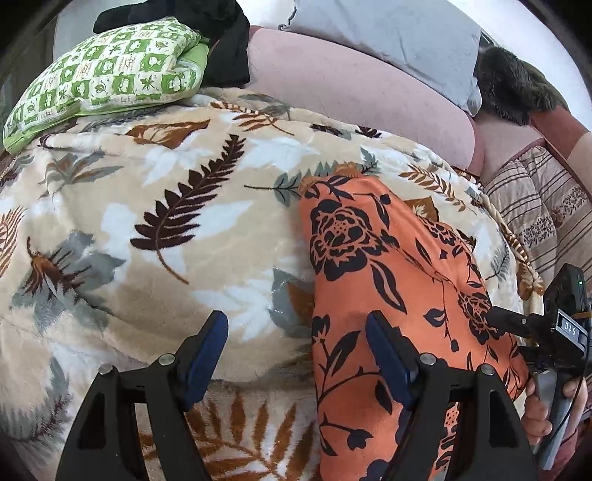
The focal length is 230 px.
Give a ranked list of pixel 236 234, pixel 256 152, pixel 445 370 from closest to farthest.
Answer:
pixel 445 370 → pixel 236 234 → pixel 256 152

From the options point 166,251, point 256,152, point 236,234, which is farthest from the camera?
point 256,152

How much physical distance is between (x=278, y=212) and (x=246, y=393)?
17.6 cm

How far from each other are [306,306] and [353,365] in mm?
83

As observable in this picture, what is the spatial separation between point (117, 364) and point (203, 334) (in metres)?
0.10

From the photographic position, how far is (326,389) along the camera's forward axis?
0.11m

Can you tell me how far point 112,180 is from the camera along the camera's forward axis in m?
0.20

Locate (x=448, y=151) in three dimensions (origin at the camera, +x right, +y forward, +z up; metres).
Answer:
(0.404, 0.452, 0.268)

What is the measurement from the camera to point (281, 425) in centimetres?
12.2

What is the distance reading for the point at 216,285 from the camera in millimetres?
174

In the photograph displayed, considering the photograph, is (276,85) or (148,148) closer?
(148,148)

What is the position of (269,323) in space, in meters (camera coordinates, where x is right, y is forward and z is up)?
(-0.020, 0.168, -0.054)

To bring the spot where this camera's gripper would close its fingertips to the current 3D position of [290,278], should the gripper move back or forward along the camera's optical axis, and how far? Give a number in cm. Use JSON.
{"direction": "forward", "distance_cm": 6.8}

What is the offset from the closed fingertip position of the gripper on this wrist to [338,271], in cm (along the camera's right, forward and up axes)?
(2.9, 1.9, 2.3)

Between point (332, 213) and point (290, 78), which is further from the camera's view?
point (290, 78)

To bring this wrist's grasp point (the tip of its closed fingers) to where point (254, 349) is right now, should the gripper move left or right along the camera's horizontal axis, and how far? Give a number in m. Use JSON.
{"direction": "left", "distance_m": 0.029}

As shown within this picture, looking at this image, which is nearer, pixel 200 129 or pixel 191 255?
pixel 191 255

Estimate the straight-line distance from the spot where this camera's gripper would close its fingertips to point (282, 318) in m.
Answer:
0.05

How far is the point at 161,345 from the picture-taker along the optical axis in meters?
0.13

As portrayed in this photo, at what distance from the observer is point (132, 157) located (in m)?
0.22

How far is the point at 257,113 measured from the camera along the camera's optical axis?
1.219 ft

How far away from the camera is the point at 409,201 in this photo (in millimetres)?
325

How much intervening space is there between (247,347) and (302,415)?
63mm

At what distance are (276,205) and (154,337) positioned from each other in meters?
0.18

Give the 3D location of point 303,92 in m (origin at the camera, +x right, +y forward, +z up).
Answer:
(0.017, 0.380, 0.330)

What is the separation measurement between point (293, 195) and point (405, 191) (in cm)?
20.6

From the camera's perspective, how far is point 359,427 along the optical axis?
0.09 meters
